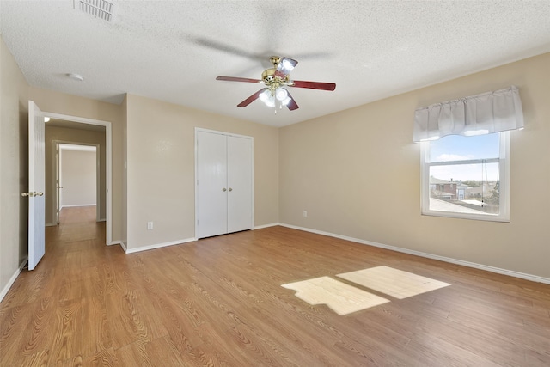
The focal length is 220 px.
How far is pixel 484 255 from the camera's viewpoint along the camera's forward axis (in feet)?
8.88

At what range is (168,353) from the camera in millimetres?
1405

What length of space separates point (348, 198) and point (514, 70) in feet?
8.62

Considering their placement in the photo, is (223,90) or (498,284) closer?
(498,284)

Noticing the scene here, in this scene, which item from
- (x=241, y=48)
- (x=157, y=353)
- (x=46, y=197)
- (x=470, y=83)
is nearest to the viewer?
(x=157, y=353)

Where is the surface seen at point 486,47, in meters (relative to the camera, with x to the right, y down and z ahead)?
(2.15, -1.38, 2.24)

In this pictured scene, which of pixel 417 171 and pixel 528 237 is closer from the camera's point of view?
pixel 528 237

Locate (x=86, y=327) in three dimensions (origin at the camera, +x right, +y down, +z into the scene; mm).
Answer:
(-1401, 1072, 1640)

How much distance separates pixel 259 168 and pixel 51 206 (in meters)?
5.17

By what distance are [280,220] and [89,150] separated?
9412 millimetres

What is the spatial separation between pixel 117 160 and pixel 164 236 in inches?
61.5

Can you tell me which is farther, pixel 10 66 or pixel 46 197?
pixel 46 197

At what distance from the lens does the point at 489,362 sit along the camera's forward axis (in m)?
1.33

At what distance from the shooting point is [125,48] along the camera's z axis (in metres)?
2.25

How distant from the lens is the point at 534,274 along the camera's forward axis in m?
2.40

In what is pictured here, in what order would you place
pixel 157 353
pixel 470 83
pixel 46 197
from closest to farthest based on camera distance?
pixel 157 353
pixel 470 83
pixel 46 197

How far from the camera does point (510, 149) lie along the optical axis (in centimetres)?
255

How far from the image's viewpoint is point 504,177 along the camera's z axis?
260 cm

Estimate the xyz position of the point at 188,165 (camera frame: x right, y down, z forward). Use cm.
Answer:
(-158, -33, 405)

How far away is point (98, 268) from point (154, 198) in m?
1.23

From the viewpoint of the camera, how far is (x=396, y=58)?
2424 millimetres

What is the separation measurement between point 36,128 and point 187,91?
6.21 ft

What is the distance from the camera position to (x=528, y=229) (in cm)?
244
